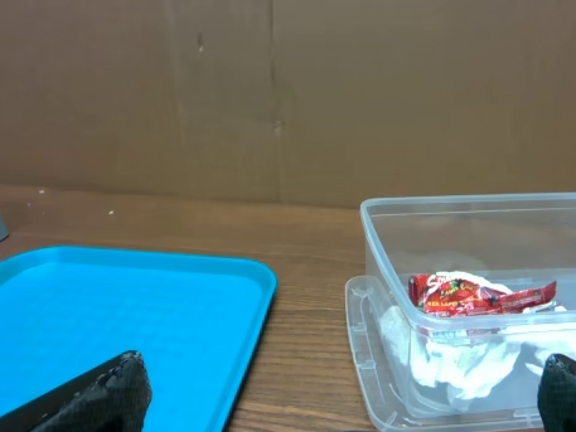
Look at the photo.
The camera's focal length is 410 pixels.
The tub at (x=509, y=203): still ahead of the fingertips after they advance 0.1m in the direction they face?
A. No
B. Yes
B

Checking alignment with the tub at (x=509, y=203): does the arm go left or right?
A. left
B. right
B

